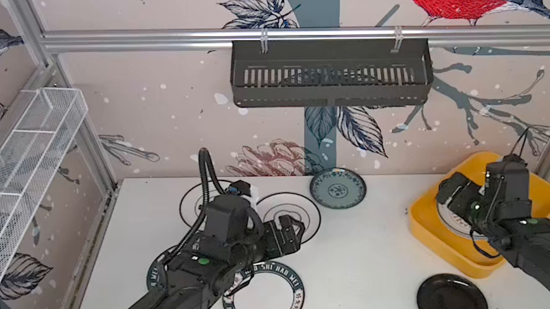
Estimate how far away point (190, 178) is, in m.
1.239
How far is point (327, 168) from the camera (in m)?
1.226
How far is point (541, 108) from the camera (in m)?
1.095
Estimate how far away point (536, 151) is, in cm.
120.9
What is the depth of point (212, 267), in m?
0.632
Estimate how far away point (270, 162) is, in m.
1.234
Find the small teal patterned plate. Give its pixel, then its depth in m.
(334, 188), 1.209 m
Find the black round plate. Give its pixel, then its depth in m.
(447, 303), 1.182 m
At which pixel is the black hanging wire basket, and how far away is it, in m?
(281, 74), 1.078 m
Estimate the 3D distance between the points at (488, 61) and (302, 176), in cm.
53.4
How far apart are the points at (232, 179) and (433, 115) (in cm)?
55.2
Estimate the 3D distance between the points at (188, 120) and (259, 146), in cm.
19.0
